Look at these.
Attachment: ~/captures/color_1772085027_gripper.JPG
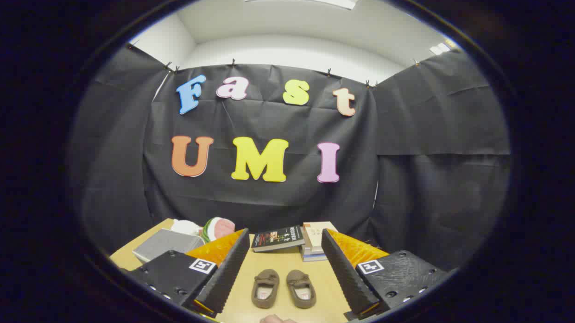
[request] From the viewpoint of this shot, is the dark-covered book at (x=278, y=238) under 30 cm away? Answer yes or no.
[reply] no
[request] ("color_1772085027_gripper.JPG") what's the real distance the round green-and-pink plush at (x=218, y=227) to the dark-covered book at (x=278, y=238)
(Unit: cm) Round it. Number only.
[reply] 30
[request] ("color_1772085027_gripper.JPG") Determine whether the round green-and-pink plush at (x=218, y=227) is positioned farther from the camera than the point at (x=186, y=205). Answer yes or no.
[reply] no
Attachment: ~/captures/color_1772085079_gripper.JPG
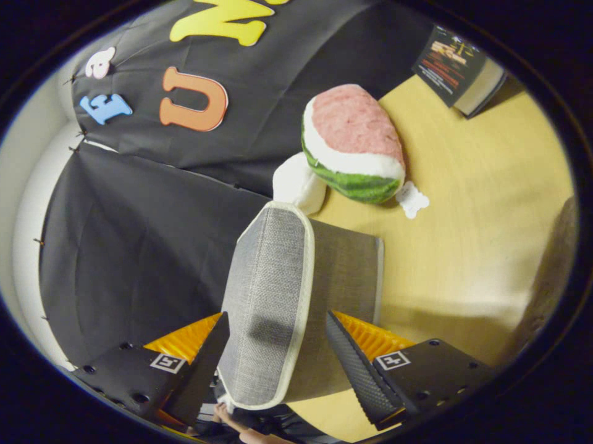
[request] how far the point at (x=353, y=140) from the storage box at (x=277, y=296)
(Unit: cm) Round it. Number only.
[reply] 23
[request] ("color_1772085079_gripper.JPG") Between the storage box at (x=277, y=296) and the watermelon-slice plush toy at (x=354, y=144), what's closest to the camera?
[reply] storage box
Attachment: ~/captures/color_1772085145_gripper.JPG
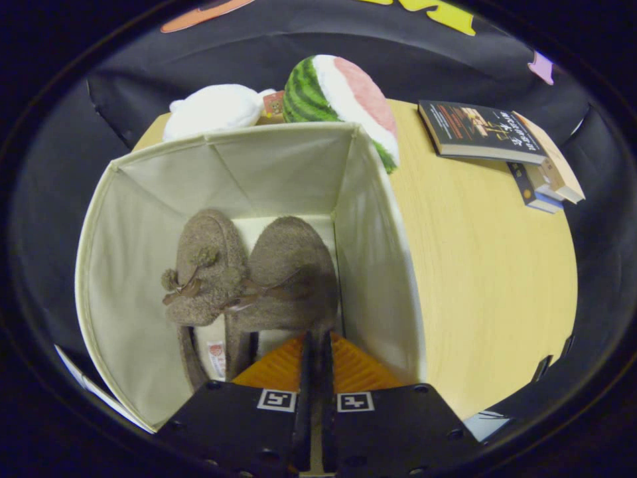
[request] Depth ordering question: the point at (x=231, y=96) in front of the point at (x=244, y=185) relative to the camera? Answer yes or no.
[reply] no
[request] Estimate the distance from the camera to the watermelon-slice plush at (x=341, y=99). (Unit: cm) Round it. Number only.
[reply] 19
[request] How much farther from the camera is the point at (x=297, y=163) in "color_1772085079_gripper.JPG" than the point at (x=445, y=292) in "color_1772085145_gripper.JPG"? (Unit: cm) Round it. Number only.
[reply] 20
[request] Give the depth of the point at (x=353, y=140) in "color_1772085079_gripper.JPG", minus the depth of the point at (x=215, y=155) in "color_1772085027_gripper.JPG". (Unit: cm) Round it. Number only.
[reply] -67
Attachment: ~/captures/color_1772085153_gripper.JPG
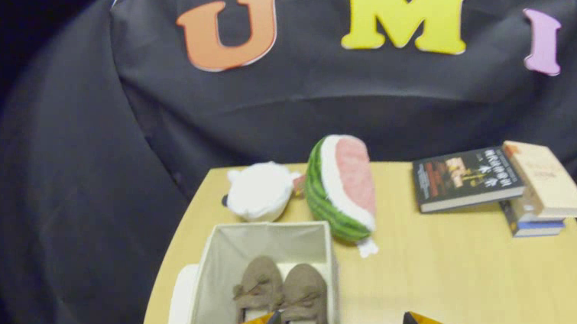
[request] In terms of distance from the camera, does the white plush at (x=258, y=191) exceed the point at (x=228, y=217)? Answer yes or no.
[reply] no
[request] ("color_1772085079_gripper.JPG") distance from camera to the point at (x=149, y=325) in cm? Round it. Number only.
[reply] 72
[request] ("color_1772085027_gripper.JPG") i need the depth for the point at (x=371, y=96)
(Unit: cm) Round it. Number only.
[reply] 103
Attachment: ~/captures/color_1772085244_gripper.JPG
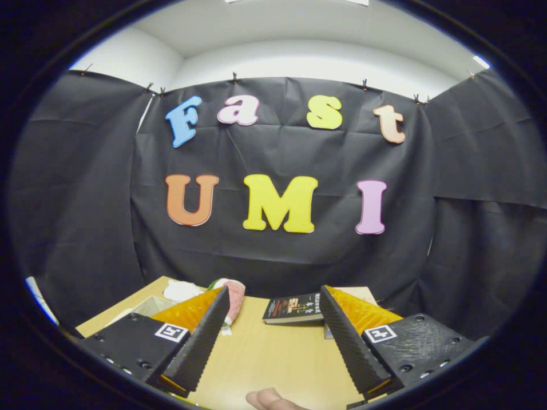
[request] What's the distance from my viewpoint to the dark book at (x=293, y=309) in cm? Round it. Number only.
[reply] 60
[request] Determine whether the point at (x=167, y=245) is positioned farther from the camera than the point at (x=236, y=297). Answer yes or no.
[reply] yes
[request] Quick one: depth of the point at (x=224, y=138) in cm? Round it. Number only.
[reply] 93
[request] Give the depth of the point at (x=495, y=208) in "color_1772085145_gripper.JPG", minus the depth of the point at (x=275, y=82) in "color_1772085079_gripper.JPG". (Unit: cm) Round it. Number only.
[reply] -16
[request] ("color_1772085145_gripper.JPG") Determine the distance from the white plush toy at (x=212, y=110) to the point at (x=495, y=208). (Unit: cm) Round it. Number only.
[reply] 49
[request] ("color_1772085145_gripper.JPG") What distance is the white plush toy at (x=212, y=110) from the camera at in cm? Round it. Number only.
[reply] 21
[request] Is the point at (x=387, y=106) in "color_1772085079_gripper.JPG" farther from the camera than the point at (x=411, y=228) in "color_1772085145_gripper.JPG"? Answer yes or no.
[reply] yes
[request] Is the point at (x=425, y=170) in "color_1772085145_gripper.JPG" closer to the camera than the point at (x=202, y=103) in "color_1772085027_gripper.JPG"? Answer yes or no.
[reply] yes
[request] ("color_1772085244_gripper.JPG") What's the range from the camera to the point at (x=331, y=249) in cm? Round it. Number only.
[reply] 86
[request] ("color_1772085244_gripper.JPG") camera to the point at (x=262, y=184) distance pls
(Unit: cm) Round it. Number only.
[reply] 91
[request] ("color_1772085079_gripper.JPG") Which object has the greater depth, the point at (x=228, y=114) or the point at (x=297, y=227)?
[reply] point at (x=228, y=114)
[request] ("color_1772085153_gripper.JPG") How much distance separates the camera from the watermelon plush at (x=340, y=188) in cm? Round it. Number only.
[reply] 45
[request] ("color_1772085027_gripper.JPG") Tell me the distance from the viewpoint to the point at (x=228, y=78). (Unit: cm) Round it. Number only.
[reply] 92
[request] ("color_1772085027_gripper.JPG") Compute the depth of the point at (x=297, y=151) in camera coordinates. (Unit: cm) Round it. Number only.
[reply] 97
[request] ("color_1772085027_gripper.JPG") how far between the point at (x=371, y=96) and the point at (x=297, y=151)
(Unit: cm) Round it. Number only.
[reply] 88
